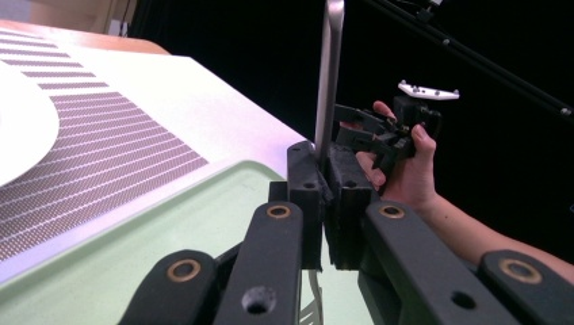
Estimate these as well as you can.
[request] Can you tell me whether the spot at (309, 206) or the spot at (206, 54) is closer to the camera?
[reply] the spot at (309, 206)
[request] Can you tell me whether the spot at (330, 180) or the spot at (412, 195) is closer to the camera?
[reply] the spot at (330, 180)
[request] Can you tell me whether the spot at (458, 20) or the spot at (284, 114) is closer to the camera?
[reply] the spot at (458, 20)
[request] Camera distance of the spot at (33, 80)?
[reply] 0.30 m.
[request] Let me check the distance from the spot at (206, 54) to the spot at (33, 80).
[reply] Looks like 1.06 m.
